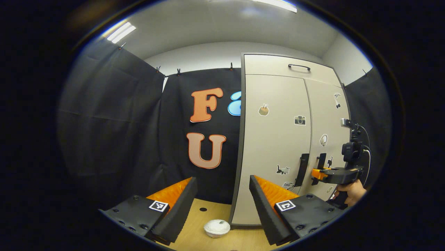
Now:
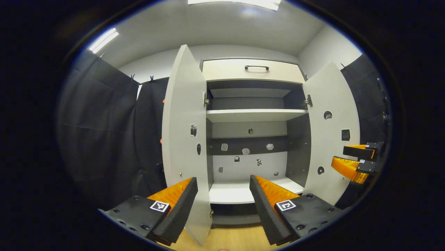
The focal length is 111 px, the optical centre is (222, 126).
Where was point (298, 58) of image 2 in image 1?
[323, 60]
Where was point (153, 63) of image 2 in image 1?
[182, 57]
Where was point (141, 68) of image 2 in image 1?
[169, 61]
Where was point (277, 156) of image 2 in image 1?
hidden
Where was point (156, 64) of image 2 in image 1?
[185, 57]
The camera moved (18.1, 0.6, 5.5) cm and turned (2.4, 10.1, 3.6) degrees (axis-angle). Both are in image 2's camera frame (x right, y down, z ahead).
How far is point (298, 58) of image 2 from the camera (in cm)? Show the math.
Match in image 1: (323, 60)
Lens distortion: too large to triangulate
Depth by eye ≈ 147.4 cm
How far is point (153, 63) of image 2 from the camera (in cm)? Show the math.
Match in image 1: (182, 57)
Lens distortion: too large to triangulate
Depth by eye ≈ 140.6 cm
